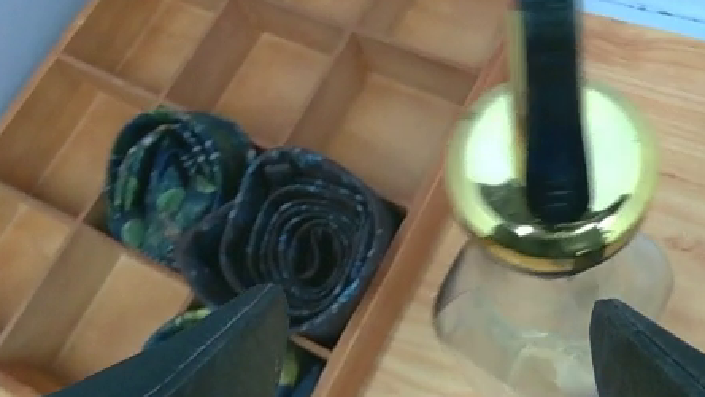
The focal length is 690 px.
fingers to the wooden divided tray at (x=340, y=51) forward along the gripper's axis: 24.0 centimetres.
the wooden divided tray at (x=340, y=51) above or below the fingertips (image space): Above.
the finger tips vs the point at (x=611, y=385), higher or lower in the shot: Higher.
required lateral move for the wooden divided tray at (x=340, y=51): Left.
